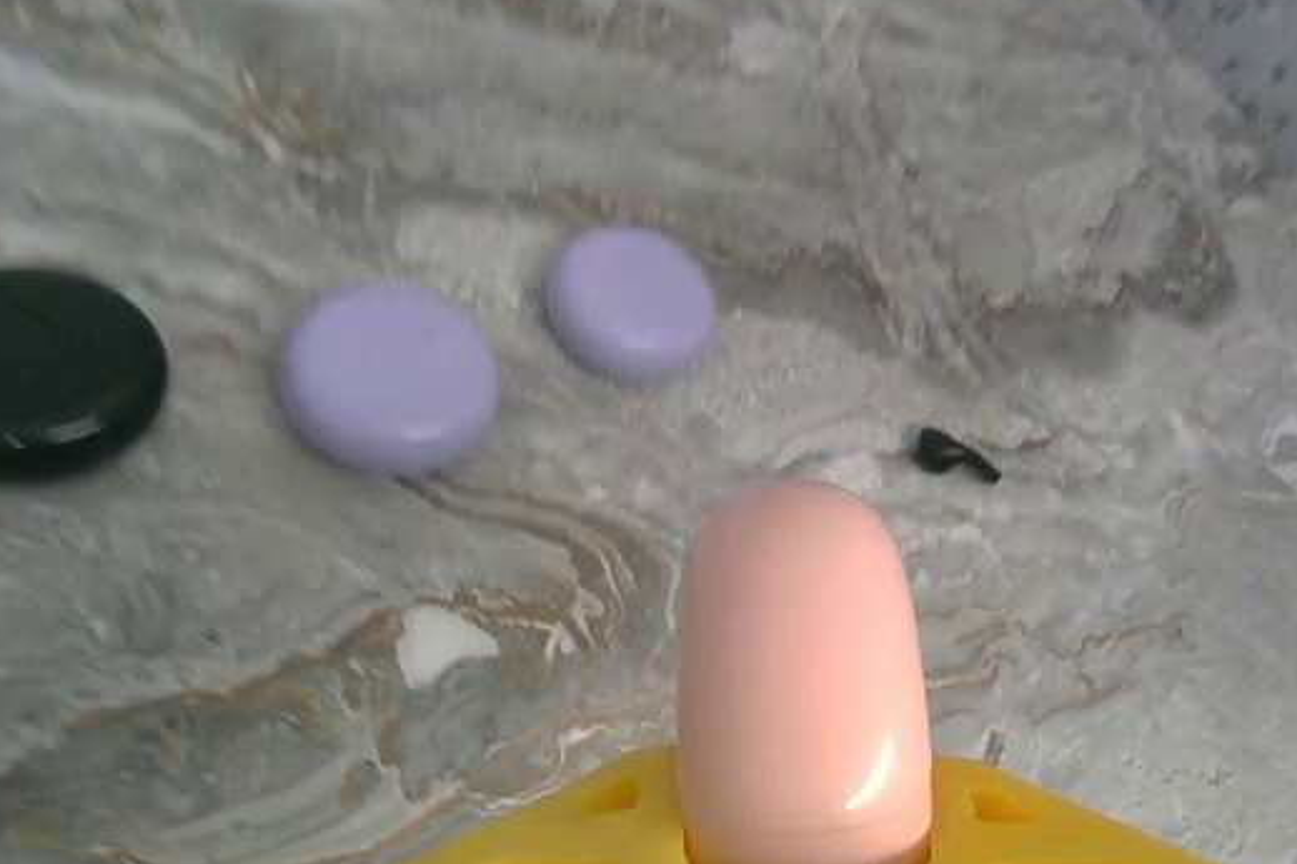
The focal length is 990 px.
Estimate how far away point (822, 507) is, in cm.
8.7
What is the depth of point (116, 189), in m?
0.240
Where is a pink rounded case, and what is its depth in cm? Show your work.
Position in the image: (802, 722)
Edge pixels: (678, 760), (931, 752)
Apparent size = sqrt((931 - 678)**2 + (760 - 752)**2) = 253 px
Real size ~ 1.9 cm
Distance from the camera = focal length * real size / apparent size = 990 * 1.9 / 253 = 7.4 cm
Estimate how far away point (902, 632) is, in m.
0.080
